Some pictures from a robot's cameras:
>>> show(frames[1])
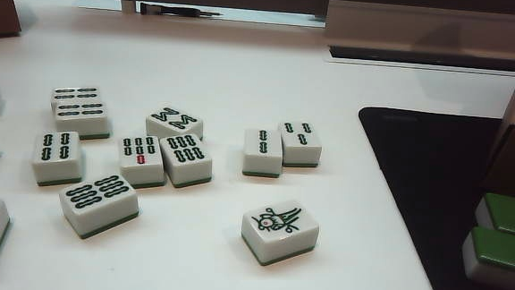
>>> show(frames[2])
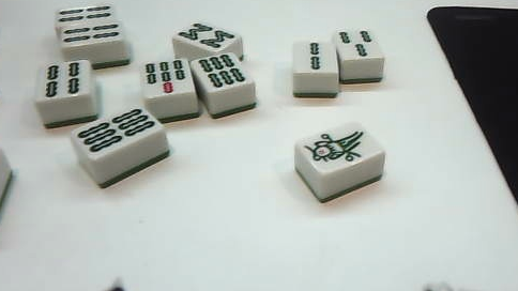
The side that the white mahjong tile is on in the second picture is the right.
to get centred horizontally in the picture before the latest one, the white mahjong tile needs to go right.
